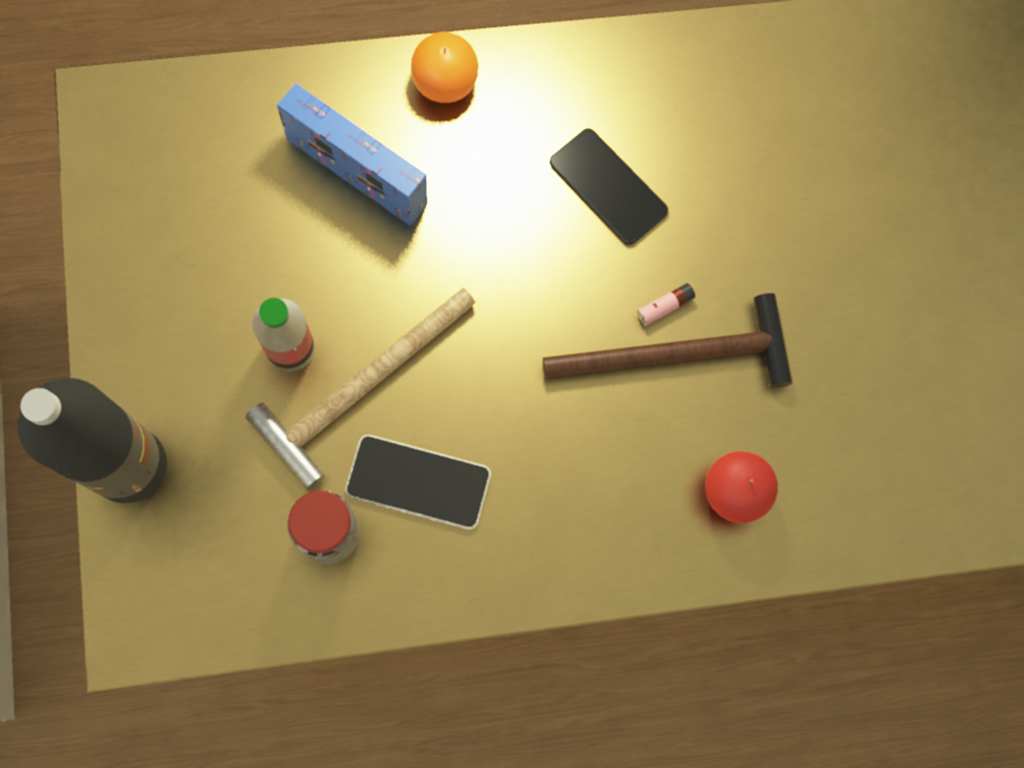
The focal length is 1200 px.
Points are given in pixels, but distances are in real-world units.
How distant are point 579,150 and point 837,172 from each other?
0.324 metres

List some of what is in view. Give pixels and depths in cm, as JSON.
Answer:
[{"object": "phone", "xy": [608, 186], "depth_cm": 146.8}, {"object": "hammer", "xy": [349, 393], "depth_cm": 137.2}]

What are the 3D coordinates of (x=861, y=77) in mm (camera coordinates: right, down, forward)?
(445, -390, 1531)

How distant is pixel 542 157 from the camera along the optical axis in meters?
1.481

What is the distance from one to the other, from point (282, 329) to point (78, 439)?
25.7 cm

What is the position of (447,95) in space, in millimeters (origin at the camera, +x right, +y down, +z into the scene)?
(-77, -346, 1443)

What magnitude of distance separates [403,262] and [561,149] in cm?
24.1

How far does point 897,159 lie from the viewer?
150.7cm

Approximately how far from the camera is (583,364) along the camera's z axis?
1.396 m

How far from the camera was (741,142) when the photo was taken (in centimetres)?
150.1

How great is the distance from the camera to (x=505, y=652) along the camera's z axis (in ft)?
6.399

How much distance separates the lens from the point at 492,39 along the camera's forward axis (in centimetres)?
151.5

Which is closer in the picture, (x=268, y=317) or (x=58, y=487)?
(x=268, y=317)

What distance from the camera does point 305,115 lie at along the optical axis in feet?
4.520

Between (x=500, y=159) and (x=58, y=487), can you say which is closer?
(x=500, y=159)

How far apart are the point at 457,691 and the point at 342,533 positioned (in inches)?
30.28

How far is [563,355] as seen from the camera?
1402 mm

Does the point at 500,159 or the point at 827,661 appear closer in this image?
the point at 500,159
